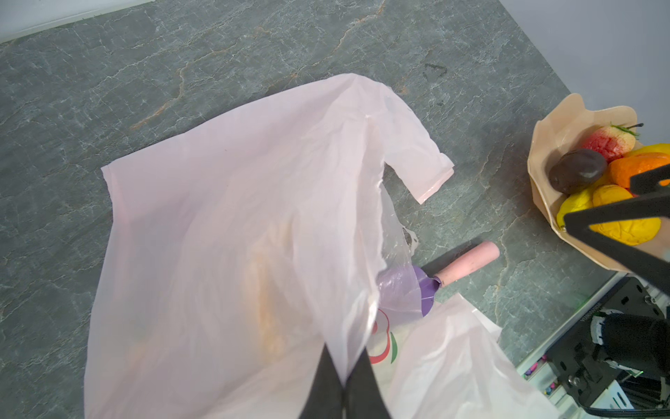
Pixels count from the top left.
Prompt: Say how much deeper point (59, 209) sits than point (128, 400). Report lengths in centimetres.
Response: 4.5 cm farther.

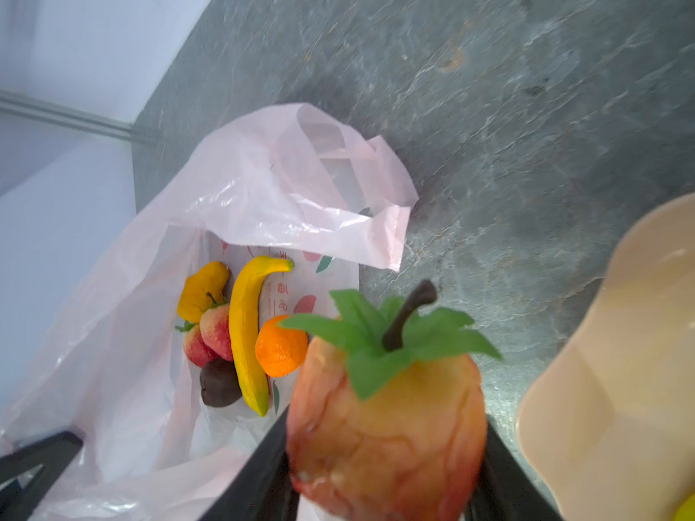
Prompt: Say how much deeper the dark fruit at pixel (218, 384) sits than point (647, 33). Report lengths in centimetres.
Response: 26.2 cm farther.

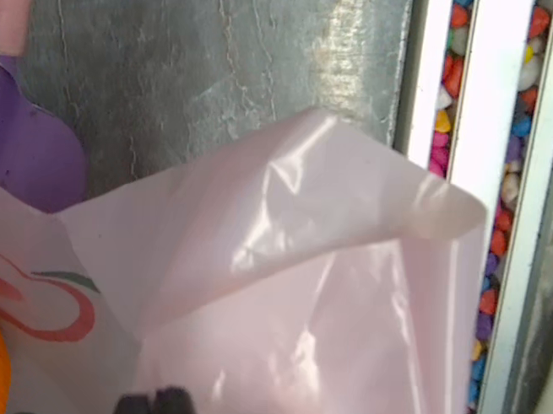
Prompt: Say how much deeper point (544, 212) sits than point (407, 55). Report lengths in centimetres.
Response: 3.4 cm farther.

